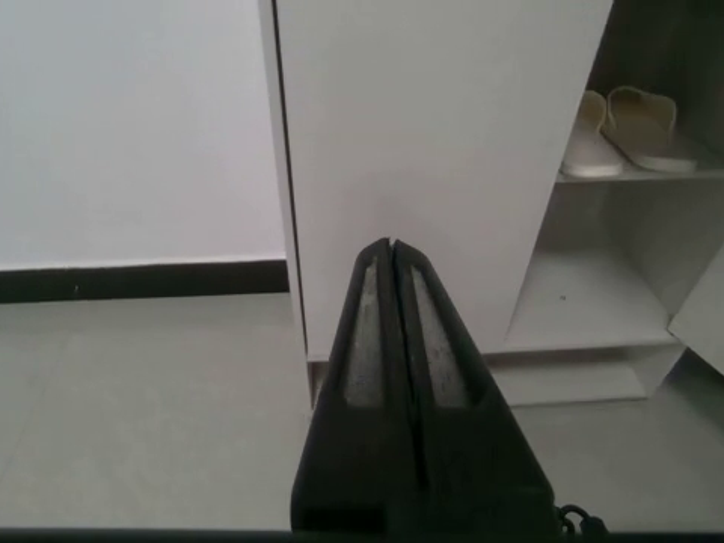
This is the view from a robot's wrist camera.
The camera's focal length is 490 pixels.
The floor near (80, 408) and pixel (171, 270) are 249 mm apart.
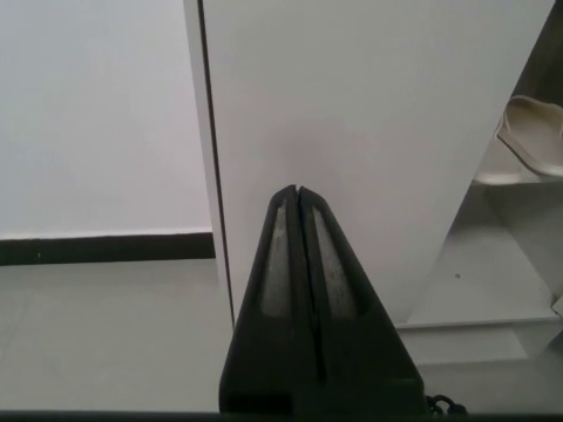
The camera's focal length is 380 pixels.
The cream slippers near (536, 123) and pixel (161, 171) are 563 mm apart.
